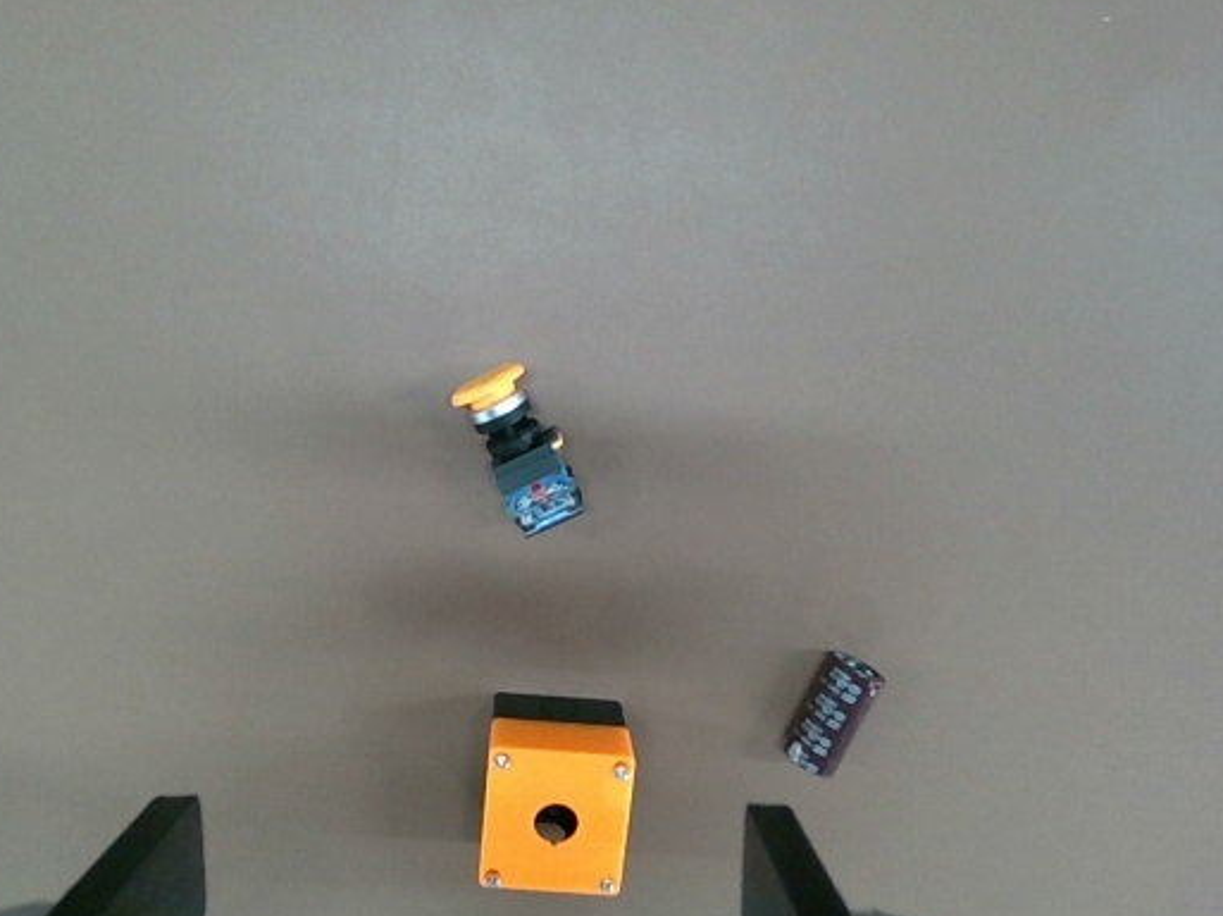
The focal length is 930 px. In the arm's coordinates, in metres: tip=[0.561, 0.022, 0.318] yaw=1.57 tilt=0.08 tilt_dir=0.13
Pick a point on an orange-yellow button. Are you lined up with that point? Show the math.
Orange-yellow button: at (518, 456)
Spot straight below the gripper: (508, 496)
Error right in the image ~ 0.006 m
Error up in the image ~ 0.020 m
Image right, in the arm's axes = (cos(yaw), sin(yaw)) = (cos(1.57), sin(1.57)) = (0.001, 1.000)
Image up, in the arm's axes = (-sin(yaw), cos(yaw)) = (-1.000, 0.001)
Move = error right * image right + error up * image up = 0.006 * (0.001, 1.000) + 0.020 * (-1.000, 0.001) = (-0.020, 0.006) m
Target = tip + move = (0.561, 0.022) + (-0.020, 0.006) = (0.541, 0.028) m
Distance to move = sqrt((-0.020)**2 + 0.006**2) = 0.021 m
Lined up (within 0.02 m)? 0.021 >= 0.02, so no
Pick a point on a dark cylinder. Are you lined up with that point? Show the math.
Dark cylinder: at (830, 709)
Spot straight below the gripper: (508, 496)
Error right in the image ~ 0.169 m
Error up in the image ~ -0.118 m
Image right, in the arm's axes = (cos(yaw), sin(yaw)) = (cos(1.57), sin(1.57)) = (0.001, 1.000)
Image up, in the arm's axes = (-sin(yaw), cos(yaw)) = (-1.000, 0.001)
Move = error right * image right + error up * image up = 0.169 * (0.001, 1.000) + (-0.118) * (-1.000, 0.001) = (0.118, 0.169) m
Target = tip + move = (0.561, 0.022) + (0.118, 0.169) = (0.679, 0.191) m
Distance to move = sqrt(0.118**2 + 0.169**2) = 0.206 m
Lined up (within 0.02 m)? 0.206 >= 0.02, so no
